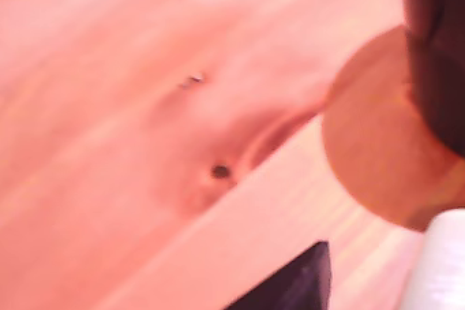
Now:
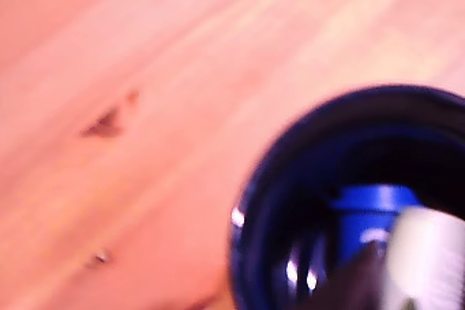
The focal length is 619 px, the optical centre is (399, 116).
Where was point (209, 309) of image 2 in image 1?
[321, 114]
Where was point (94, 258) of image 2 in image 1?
[190, 79]
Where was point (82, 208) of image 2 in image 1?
[176, 38]
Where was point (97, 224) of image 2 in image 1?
[192, 50]
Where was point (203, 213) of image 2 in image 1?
[307, 33]
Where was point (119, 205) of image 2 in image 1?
[215, 33]
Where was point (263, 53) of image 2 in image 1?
out of view
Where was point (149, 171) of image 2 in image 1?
[246, 3]
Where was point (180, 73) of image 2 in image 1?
out of view
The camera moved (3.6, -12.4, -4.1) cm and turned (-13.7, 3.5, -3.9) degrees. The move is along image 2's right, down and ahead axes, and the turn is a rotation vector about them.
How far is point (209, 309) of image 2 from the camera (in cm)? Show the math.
In image 1: (321, 114)
Lens distortion: small
With the camera's turn undone = (321, 114) rotated by (13.7, -3.5, 3.9) degrees = (285, -45)
Disparity in y = -45 - 309 = -354 px
Pixels from centre = -45 - 116 = -161 px
Depth = (focal length * move down - pixels from centre * move ahead) / disparity = (619 * (-12.4) - (-161) * (-4.1)) / (-354) = (-7675.6 - 660.1) / (-354) = -8335.7 / (-354) = 23.5 cm
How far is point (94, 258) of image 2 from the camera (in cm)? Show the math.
In image 1: (190, 79)
Lens distortion: small
With the camera's turn undone = (190, 79) rotated by (13.7, -3.5, 3.9) degrees = (144, -94)
Disparity in y = -94 - 258 = -352 px
Pixels from centre = -94 - 116 = -210 px
Depth = (focal length * move down - pixels from centre * move ahead) / disparity = (619 * (-12.4) - (-210) * (-4.1)) / (-352) = (-7675.6 - 861) / (-352) = -8536.6 / (-352) = 24.3 cm
